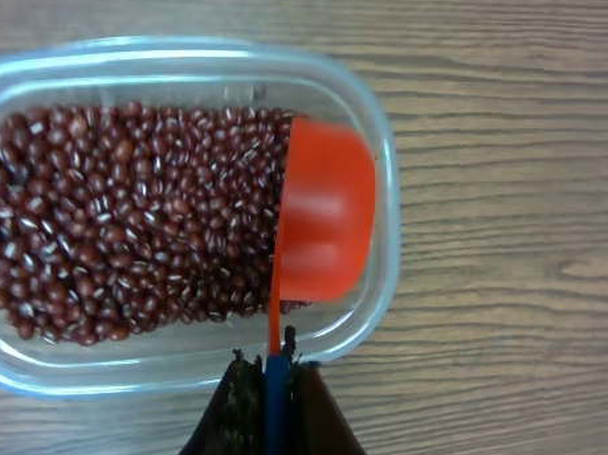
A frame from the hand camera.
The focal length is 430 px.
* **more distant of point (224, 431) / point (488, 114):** Point (488, 114).
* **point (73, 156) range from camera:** 15.5 cm.
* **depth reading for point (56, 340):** 14.9 cm.
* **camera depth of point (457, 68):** 24.0 cm.
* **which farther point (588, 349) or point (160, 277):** Point (588, 349).
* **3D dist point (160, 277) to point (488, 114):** 19.7 cm.
